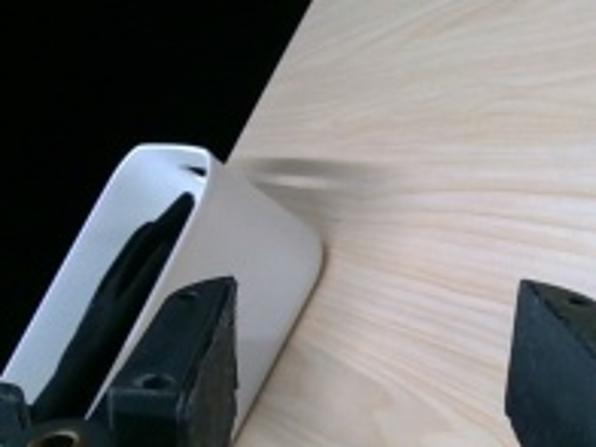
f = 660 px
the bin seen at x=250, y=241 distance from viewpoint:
36.7 cm
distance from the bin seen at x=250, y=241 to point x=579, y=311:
28.5 cm
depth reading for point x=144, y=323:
33.2 cm
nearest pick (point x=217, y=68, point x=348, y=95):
point x=348, y=95
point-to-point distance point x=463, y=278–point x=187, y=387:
25.3 cm
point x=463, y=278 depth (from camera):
30.8 cm
